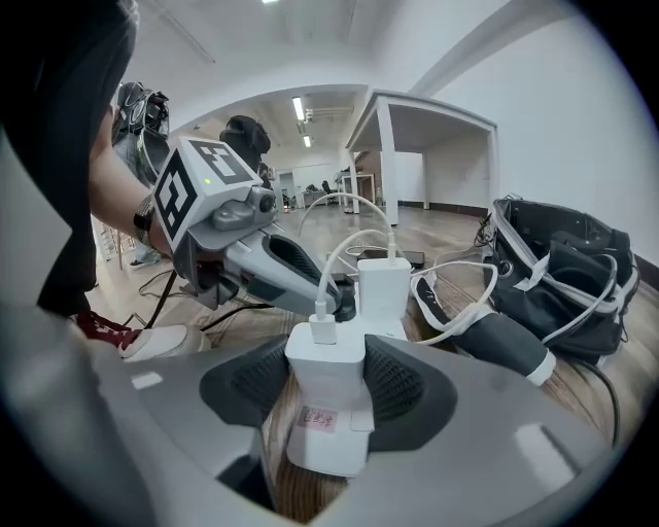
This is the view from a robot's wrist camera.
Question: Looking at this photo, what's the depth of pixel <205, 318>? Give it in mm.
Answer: 226mm

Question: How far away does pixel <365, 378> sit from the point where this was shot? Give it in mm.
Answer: 89mm

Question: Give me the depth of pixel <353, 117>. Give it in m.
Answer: 3.277m

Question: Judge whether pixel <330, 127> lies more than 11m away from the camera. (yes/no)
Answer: No

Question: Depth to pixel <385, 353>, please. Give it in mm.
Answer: 71mm

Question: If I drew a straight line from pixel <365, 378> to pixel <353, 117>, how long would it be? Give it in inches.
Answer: 201.9in

